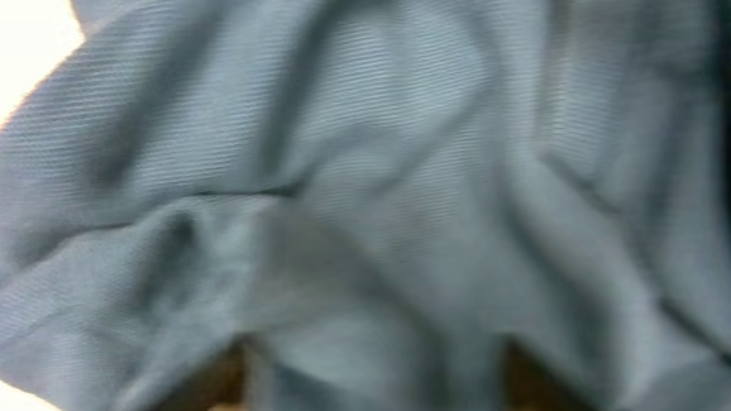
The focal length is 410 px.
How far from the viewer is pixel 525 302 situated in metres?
0.134

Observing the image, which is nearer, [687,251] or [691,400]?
[687,251]

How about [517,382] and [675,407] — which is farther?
[675,407]

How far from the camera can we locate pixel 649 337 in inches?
5.45

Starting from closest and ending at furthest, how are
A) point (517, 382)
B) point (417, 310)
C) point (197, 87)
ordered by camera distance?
point (517, 382) < point (197, 87) < point (417, 310)

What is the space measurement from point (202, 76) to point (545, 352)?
0.437 feet

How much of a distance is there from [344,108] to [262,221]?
0.038 metres

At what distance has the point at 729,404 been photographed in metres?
0.142

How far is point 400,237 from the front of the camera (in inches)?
4.98

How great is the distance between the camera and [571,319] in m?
0.134

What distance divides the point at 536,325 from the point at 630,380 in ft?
0.139

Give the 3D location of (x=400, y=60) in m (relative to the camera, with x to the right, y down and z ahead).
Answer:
(0.009, -0.038, 0.108)

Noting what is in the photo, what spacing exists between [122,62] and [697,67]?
0.125 m

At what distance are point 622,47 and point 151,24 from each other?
4.19 inches

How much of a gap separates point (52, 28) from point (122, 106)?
53 millimetres

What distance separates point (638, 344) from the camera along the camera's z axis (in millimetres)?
138

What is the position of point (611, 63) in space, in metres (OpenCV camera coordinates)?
(0.060, -0.034, 0.097)

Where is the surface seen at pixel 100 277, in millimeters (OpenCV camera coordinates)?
(-70, 19, 110)

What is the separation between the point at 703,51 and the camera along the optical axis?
3.32 inches

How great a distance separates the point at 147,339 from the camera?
118 millimetres

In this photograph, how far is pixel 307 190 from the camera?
11.9 cm

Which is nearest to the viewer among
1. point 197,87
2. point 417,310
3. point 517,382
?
point 517,382

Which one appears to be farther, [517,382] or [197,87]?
[197,87]
